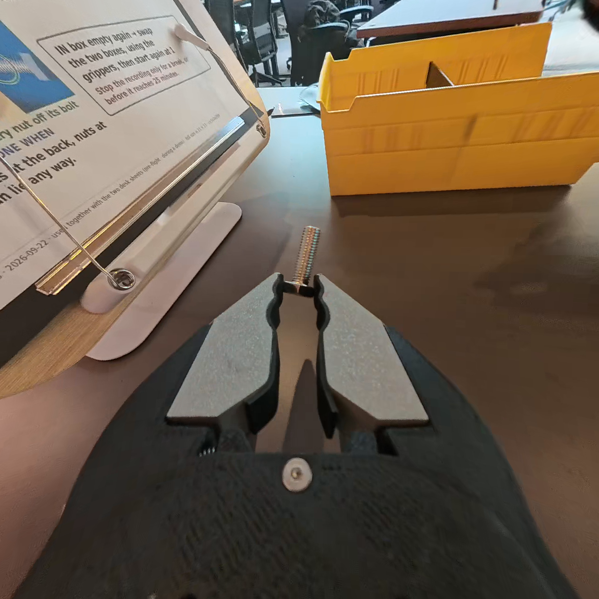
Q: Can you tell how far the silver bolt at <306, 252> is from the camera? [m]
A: 0.132
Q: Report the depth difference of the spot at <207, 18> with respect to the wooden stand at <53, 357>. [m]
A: 0.118
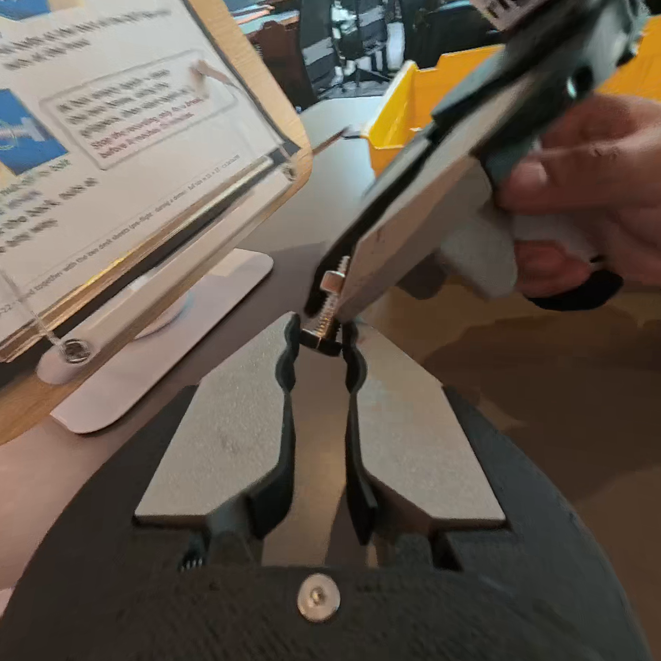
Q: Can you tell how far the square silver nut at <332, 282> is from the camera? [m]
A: 0.135
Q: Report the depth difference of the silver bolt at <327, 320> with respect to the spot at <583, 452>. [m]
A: -0.047
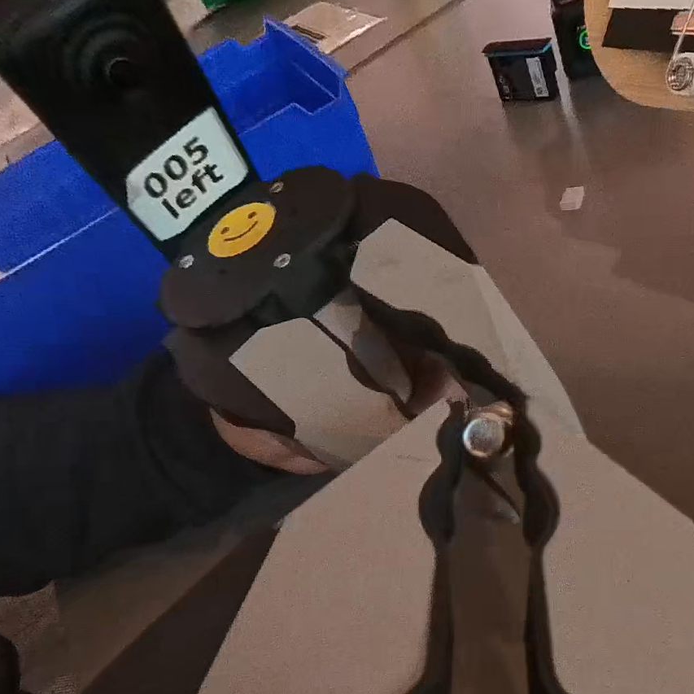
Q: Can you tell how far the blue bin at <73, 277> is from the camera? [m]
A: 0.428
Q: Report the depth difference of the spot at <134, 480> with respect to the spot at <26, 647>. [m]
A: -1.176
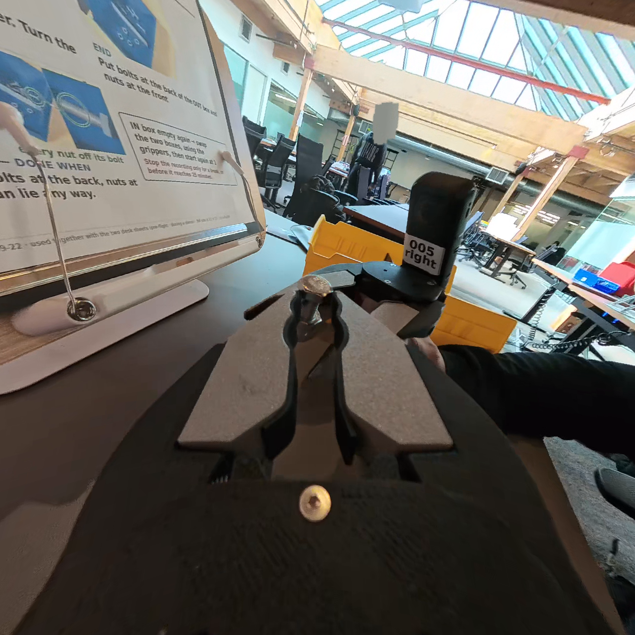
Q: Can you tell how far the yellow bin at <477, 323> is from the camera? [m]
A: 0.347
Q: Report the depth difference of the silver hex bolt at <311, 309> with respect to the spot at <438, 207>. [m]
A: -0.058
